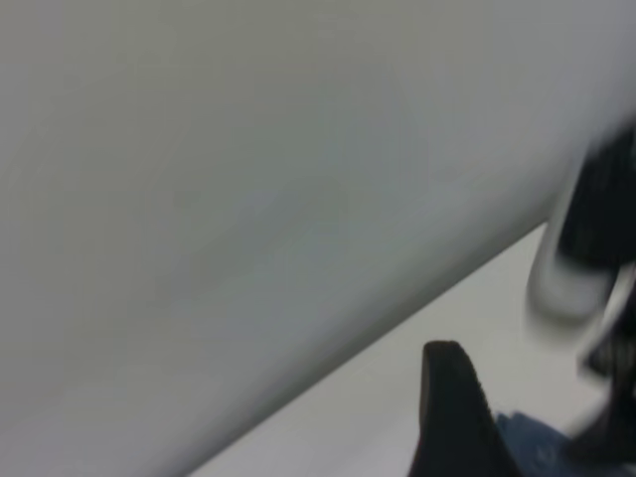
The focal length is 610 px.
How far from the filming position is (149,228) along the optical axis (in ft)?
1.41

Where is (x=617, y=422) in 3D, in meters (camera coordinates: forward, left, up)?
(0.122, -0.058, -0.035)

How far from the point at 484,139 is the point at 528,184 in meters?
0.12

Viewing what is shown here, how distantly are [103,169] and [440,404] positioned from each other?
33.1 cm

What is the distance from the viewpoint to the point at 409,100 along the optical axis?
49.5cm

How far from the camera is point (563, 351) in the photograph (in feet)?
1.91

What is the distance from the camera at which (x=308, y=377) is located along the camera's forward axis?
0.67 m

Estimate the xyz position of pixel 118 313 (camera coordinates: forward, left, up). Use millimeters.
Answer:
(466, 157, -53)

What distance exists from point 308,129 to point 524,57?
22.1 cm

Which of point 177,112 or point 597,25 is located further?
point 597,25

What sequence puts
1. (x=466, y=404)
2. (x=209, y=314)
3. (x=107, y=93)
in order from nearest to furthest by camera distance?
1. (x=466, y=404)
2. (x=107, y=93)
3. (x=209, y=314)

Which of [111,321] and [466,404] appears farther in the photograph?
[111,321]

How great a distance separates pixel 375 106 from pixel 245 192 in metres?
0.12

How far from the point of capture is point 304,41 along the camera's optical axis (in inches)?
15.86

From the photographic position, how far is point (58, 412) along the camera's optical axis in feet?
1.64

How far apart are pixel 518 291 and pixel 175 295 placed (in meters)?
0.37

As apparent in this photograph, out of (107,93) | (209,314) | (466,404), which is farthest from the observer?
(209,314)

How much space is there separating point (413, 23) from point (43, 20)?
9.93 inches

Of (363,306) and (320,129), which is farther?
(363,306)

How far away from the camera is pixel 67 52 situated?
327mm

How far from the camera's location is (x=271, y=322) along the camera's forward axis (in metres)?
0.58

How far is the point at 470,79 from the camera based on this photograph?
0.52 m

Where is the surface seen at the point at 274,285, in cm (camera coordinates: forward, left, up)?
(54.7, 4.5, -3.7)
